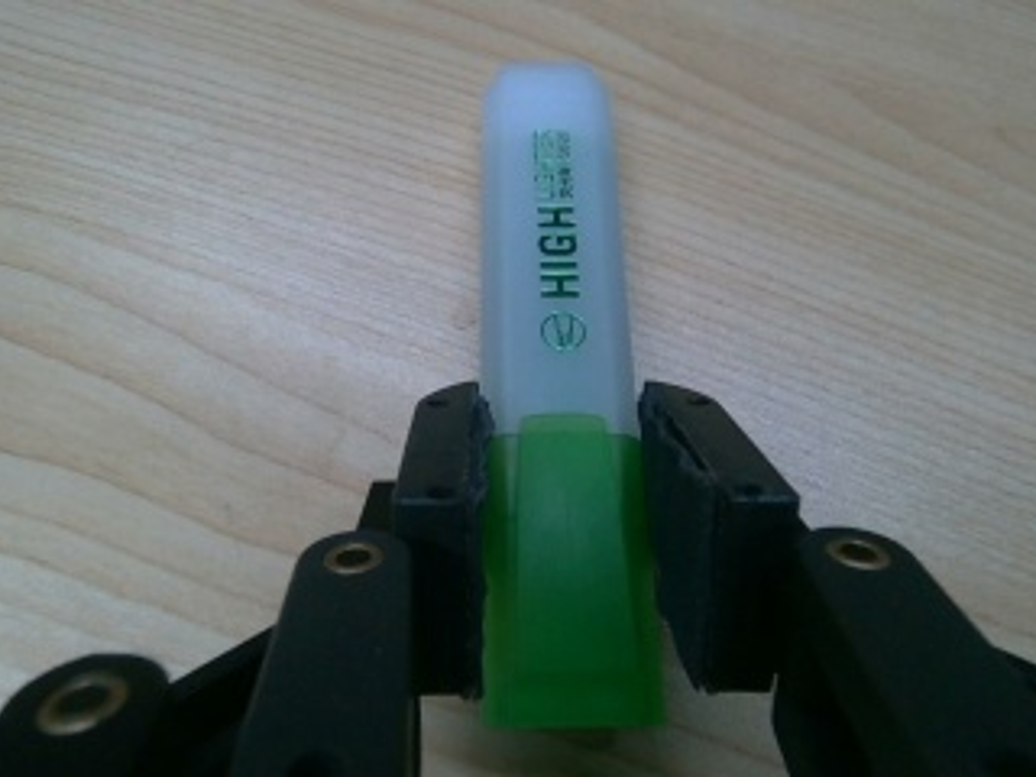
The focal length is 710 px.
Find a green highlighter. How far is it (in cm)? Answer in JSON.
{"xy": [571, 623], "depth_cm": 7.8}
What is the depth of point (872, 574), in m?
0.063
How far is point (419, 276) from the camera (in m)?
0.134
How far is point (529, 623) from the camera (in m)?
0.078
